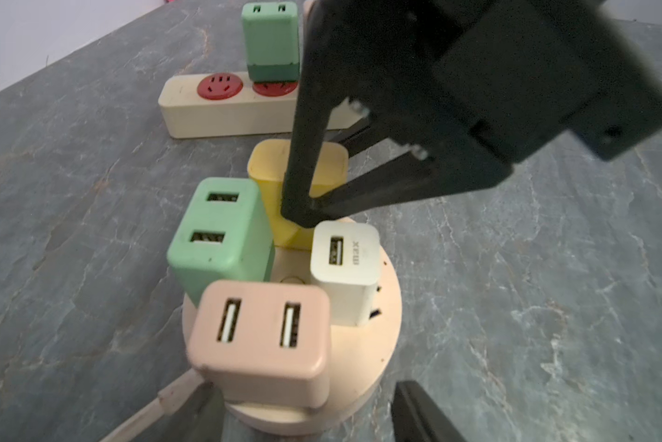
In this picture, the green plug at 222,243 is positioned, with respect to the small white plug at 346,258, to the left.
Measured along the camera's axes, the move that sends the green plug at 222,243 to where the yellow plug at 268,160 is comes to 0 in right, 1 in up and 1 in forward.
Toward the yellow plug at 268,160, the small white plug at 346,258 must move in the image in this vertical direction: up.
